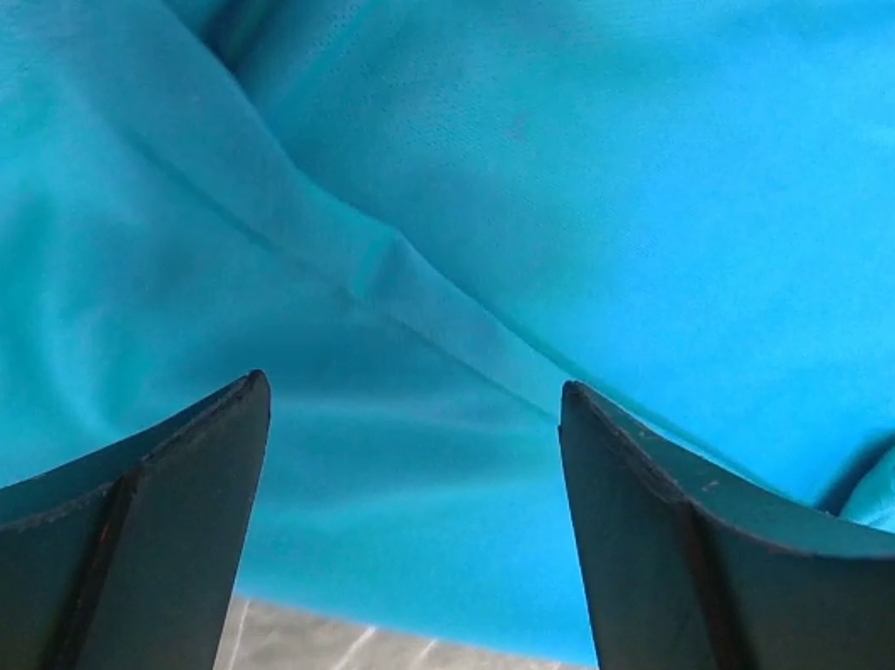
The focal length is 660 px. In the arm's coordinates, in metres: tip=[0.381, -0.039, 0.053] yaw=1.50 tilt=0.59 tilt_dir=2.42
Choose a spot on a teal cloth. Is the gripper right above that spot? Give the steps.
Teal cloth: pixel (610, 125)
Going straight down, the gripper lands at: (366, 325)
Offset right in the image ≈ 0.073 m
Offset up in the image ≈ 0.051 m
Image right, in the arm's axes = (cos(yaw), sin(yaw)) = (cos(1.50), sin(1.50)) = (0.071, 0.997)
Image up, in the arm's axes = (-sin(yaw), cos(yaw)) = (-0.997, 0.071)
Move = offset right × image right + offset up × image up = 0.073 × (0.071, 0.997) + 0.051 × (-0.997, 0.071) = (-0.046, 0.076) m
Goal = tip + move = (0.381, -0.039) + (-0.046, 0.076) = (0.335, 0.037) m
Length of the move = √((-0.046)² + 0.076²) = 0.089 m
Lined up (within 0.02 m)? 0.089 ≥ 0.02, so no
